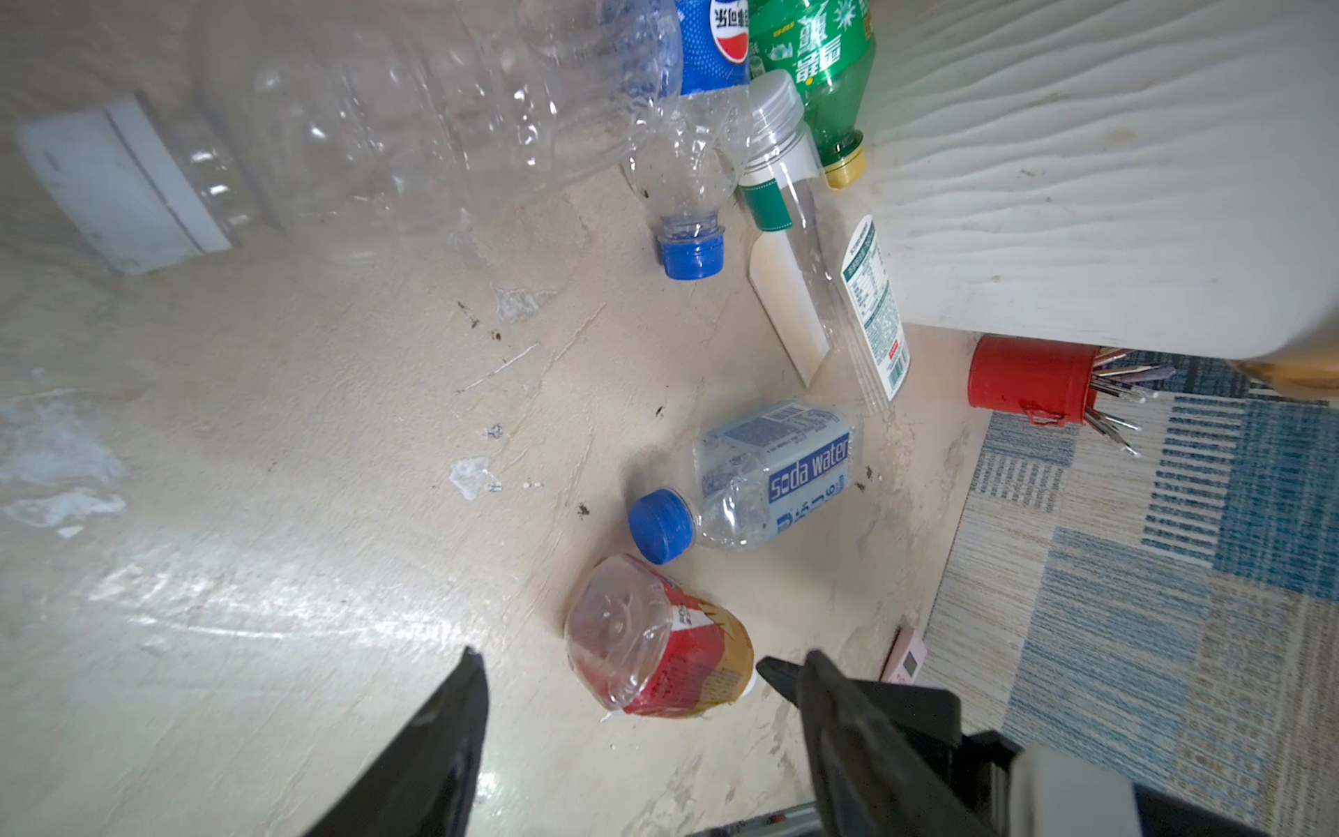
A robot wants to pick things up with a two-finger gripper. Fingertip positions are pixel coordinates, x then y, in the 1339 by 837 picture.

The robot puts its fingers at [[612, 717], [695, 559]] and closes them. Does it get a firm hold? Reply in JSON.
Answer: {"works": true}

